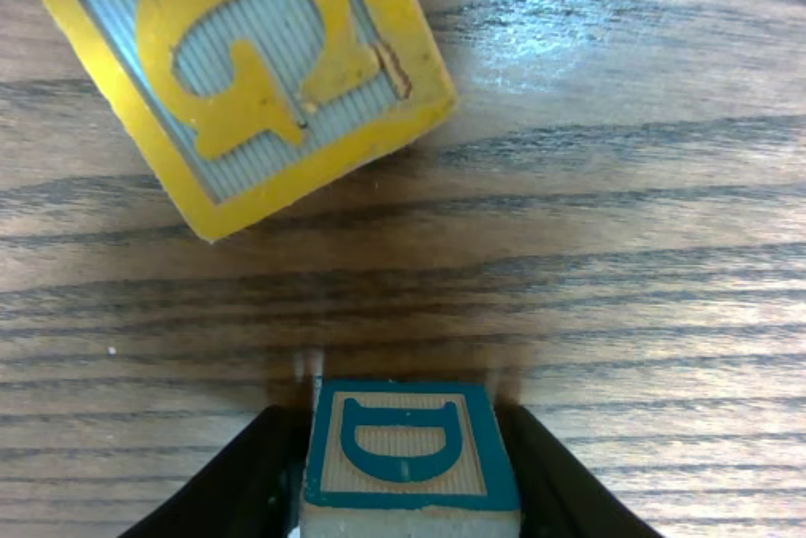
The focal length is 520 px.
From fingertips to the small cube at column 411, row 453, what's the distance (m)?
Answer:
0.020 m
